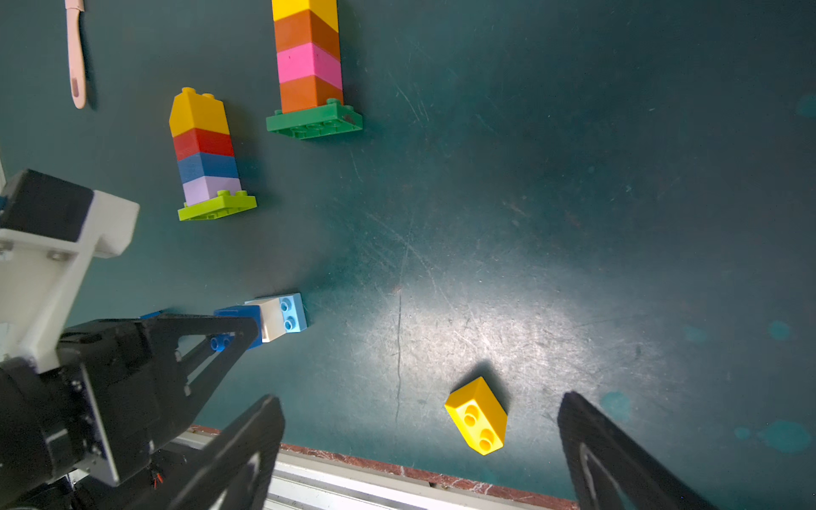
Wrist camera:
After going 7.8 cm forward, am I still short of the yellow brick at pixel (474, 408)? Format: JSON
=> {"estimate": false}
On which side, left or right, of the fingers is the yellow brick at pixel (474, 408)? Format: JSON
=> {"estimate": "right"}
